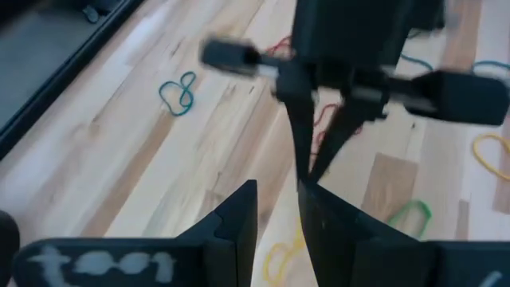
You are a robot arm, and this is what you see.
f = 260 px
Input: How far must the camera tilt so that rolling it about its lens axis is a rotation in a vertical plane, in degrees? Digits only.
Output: 61
